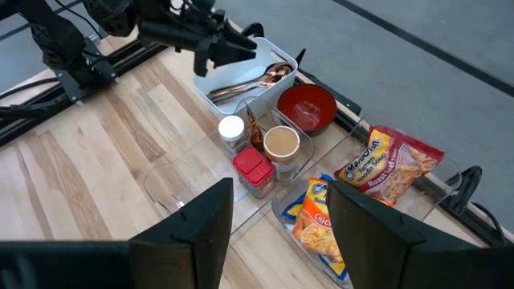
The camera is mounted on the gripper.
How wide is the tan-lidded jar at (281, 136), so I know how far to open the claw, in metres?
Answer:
0.05 m
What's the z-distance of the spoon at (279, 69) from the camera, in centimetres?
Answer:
55 cm
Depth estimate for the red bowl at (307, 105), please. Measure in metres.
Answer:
0.54 m
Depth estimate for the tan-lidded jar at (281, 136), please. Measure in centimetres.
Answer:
43 cm
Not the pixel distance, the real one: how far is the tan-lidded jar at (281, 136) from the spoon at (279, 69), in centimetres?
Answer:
19 cm
